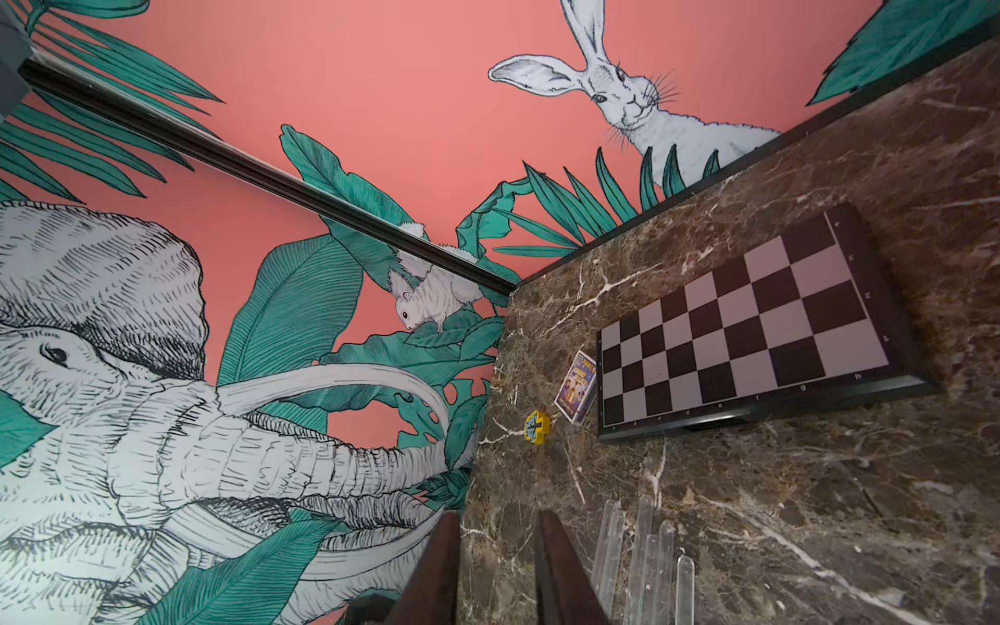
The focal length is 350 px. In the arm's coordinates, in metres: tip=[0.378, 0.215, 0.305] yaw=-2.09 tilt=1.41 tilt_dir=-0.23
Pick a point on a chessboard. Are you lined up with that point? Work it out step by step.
Chessboard: pixel (783, 335)
Spot straight below the gripper: (948, 615)
Offset right in the picture ≈ 0.022 m, ignoring height (the point only appears left of the landing spot because of the viewpoint)
Offset up in the picture ≈ 0.168 m
Picture right, in the arm's axes = (cos(yaw), sin(yaw)) = (cos(-2.09), sin(-2.09)) = (-0.496, -0.868)
Picture up, in the arm's axes = (-sin(yaw), cos(yaw)) = (0.868, -0.496)
Move = offset right × picture right + offset up × picture up = 0.022 × (-0.496, -0.868) + 0.168 × (0.868, -0.496) = (0.135, -0.102) m
New position = tip + move = (0.378, 0.215) + (0.135, -0.102) = (0.513, 0.113) m
Distance to move = √(0.135² + (-0.102)²) = 0.169 m
Lined up (within 0.02 m)? 0.169 ≥ 0.02, so no
